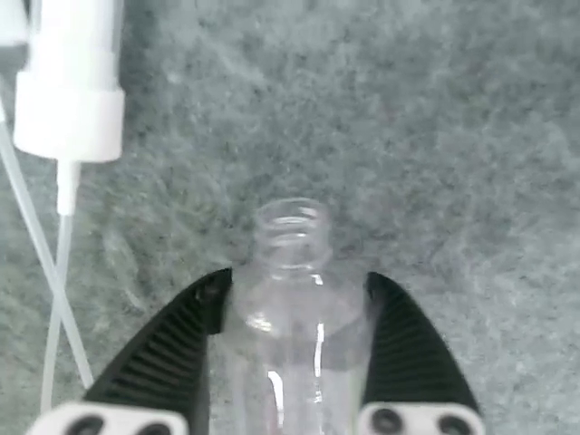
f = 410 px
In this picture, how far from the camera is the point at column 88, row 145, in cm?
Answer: 9.9
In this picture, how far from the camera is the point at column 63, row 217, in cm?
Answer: 12.3
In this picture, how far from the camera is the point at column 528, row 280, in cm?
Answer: 13.3
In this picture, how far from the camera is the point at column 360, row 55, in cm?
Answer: 10.7
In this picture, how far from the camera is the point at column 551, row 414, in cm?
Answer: 15.5
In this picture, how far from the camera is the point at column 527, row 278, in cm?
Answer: 13.3
